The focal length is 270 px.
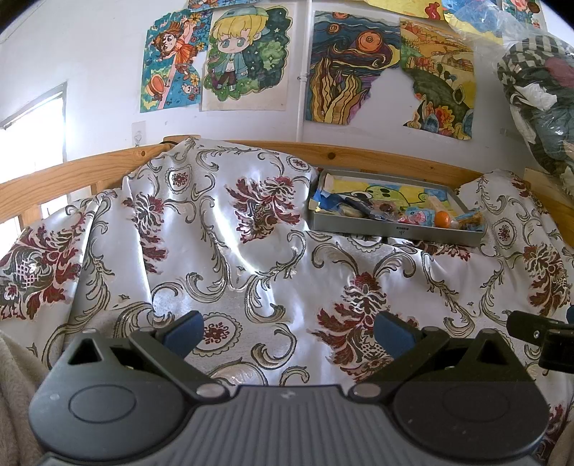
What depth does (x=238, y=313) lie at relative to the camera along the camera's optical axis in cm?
33.8

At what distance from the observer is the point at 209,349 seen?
0.26 metres

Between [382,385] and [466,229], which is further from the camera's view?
[466,229]

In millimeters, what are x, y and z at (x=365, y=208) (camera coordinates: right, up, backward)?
(148, 80, -502)

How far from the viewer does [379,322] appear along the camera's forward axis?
12.7 cm

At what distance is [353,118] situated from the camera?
0.67 m

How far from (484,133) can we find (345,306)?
75.1cm

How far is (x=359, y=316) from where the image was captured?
348 mm

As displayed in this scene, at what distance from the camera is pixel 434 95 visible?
604 mm

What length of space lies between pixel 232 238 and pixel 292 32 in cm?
64.1

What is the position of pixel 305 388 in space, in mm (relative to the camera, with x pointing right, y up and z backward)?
(4, -35, -60)

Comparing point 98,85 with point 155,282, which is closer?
point 155,282

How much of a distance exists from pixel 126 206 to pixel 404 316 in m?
0.44

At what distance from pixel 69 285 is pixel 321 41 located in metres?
0.80

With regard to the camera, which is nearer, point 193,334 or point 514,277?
point 193,334

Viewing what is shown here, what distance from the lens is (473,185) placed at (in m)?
0.55

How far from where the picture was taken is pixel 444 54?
1.768ft

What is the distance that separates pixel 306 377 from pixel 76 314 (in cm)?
24.7

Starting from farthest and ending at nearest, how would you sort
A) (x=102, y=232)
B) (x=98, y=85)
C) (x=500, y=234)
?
(x=98, y=85), (x=500, y=234), (x=102, y=232)

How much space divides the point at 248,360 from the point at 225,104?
711 mm

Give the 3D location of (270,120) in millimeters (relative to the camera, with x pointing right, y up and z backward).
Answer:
(-54, 371, -701)

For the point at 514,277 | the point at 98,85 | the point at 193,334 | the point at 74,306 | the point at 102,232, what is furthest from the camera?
the point at 98,85

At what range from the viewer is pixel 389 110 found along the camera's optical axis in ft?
2.13
